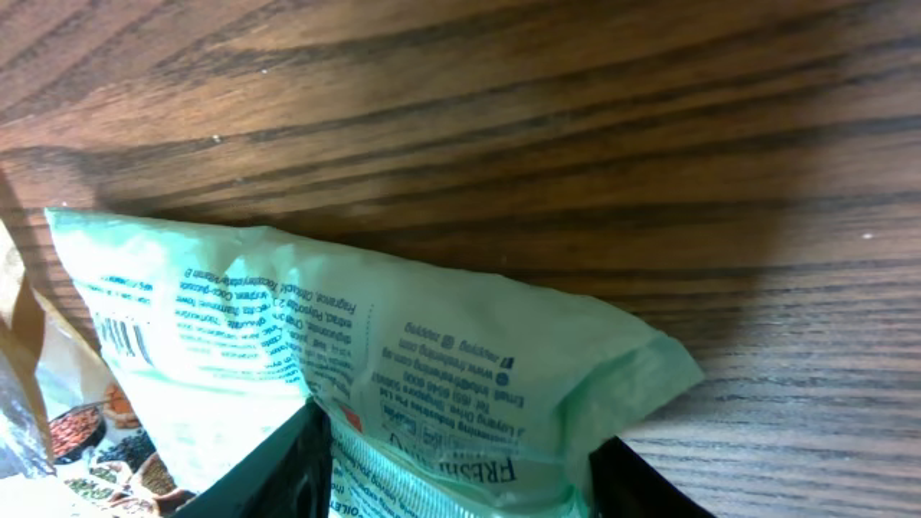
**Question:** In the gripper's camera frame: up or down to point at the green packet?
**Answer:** up

